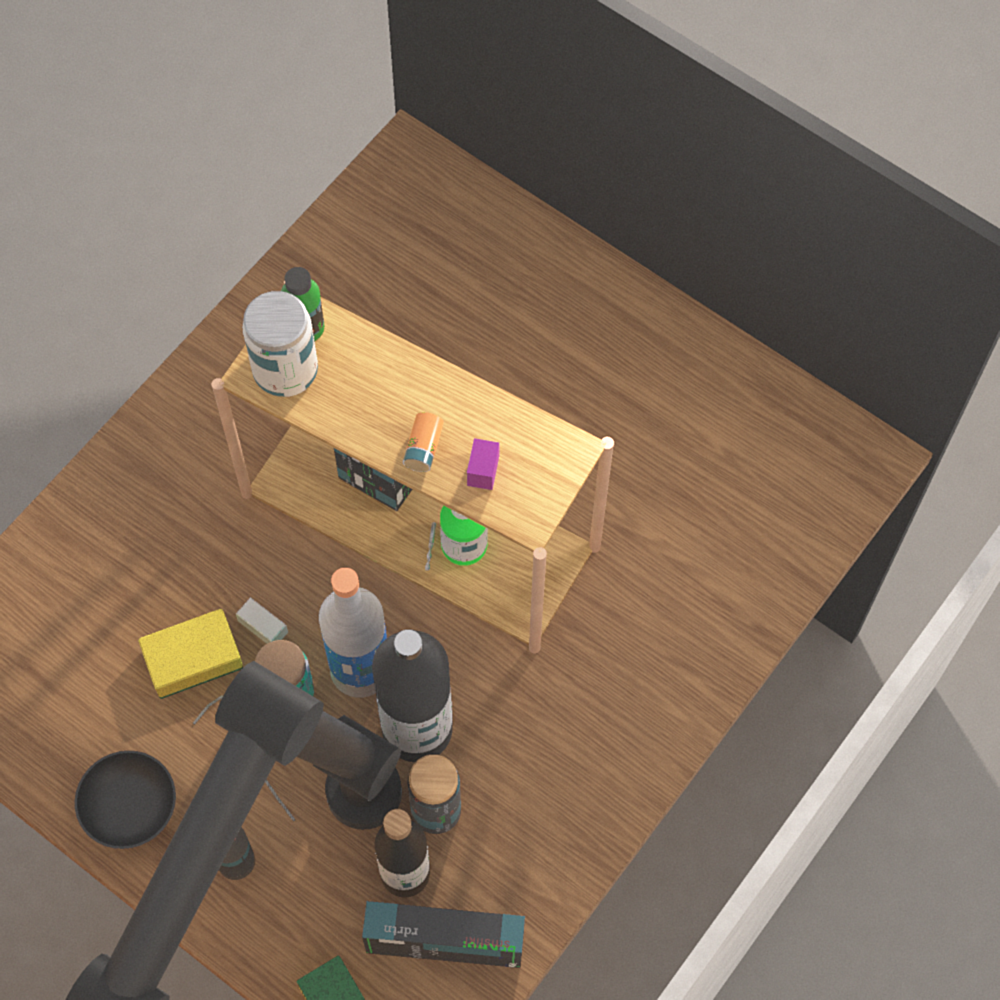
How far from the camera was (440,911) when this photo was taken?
2.346m

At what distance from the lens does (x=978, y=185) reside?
3.704m

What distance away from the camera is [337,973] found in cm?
237.0

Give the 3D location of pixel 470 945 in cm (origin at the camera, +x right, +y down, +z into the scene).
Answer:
(-3.4, 51.1, 233.0)

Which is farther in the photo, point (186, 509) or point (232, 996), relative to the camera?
point (232, 996)

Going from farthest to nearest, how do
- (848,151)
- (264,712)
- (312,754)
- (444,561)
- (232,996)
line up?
(232,996), (444,561), (848,151), (312,754), (264,712)

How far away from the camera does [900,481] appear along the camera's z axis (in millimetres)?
2672

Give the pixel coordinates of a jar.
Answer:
[280,344]

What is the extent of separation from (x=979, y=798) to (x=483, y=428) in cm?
130.3

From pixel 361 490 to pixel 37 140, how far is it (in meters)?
1.431

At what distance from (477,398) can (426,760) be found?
42.6 centimetres

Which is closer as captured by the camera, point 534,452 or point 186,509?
point 534,452

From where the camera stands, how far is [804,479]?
8.768 ft

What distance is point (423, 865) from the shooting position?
7.732 ft

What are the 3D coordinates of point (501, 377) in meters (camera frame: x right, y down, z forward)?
(0.002, -0.165, 2.732)

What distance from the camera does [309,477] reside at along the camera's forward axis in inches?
104.80

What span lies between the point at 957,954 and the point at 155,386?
1.503 metres

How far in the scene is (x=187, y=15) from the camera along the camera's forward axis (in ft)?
12.638

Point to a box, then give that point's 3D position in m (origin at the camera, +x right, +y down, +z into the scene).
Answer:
(443, 934), at (-0.065, 0.500, 2.335)
